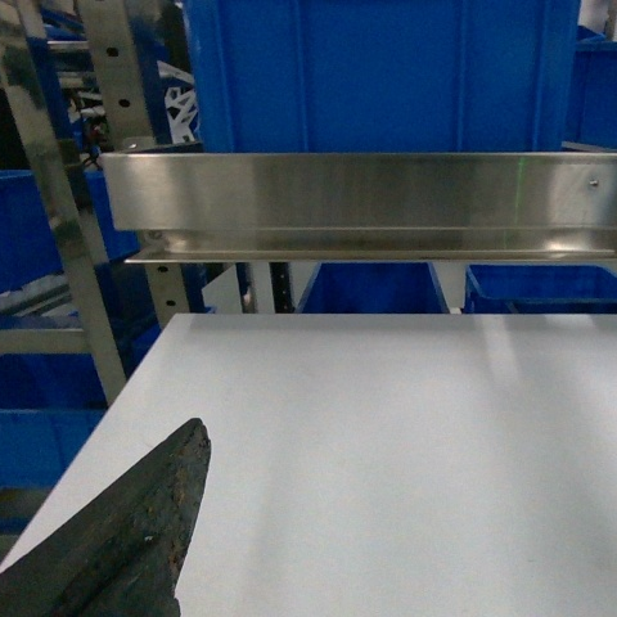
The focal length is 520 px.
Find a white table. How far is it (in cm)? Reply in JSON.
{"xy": [409, 437], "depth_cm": 41.0}
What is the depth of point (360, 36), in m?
0.430
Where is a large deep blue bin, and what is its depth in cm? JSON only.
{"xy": [370, 77], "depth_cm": 44.2}
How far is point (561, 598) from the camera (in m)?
0.295
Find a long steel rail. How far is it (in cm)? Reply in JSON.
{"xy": [447, 203], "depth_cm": 46.9}
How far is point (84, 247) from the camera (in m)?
0.620
